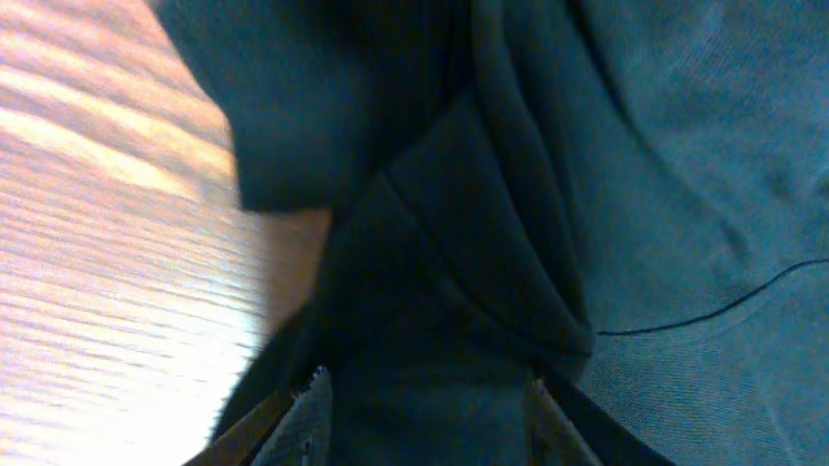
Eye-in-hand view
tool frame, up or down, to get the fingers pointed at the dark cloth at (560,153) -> up
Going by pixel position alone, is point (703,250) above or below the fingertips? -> above
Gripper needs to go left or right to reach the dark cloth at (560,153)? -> right
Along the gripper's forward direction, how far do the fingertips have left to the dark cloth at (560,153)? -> roughly 0.063 m
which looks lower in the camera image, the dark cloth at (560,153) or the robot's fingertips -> the robot's fingertips
